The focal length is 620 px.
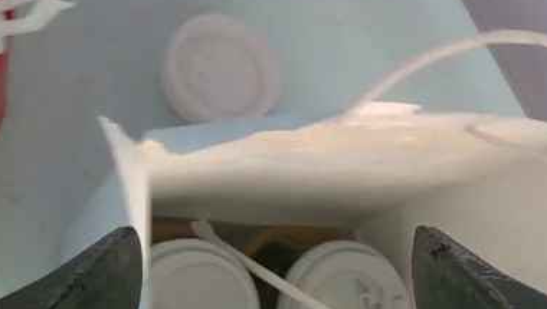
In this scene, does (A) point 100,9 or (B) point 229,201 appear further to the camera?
(A) point 100,9

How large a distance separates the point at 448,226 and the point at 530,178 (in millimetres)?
61

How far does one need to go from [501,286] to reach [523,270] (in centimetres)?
23.1

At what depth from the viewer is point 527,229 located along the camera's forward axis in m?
0.312

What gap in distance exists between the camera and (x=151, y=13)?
513mm

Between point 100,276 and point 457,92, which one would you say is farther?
point 457,92

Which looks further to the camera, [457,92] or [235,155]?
[457,92]

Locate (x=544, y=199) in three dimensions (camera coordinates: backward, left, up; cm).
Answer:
(-30.4, -13.5, -2.2)

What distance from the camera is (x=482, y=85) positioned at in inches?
25.80

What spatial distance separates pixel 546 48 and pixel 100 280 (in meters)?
0.685

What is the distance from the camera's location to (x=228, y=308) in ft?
1.149

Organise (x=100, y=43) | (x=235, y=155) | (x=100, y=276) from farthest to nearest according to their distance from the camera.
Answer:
(x=100, y=43), (x=235, y=155), (x=100, y=276)

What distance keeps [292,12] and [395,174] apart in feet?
0.927

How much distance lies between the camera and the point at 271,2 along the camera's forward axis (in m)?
0.568

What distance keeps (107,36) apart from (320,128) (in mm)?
299

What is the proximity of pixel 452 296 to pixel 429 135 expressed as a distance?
6.65 inches

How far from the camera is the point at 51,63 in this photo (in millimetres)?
465

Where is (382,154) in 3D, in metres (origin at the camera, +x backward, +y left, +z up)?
(-0.296, -0.052, 0.000)

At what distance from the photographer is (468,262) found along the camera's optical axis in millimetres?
115

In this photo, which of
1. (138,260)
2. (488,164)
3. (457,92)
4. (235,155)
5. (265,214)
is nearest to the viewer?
(138,260)

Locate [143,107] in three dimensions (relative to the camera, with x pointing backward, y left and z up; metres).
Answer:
(-0.486, 0.102, 0.037)

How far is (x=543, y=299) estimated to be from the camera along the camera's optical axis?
0.312 ft

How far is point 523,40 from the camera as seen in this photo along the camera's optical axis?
0.673m
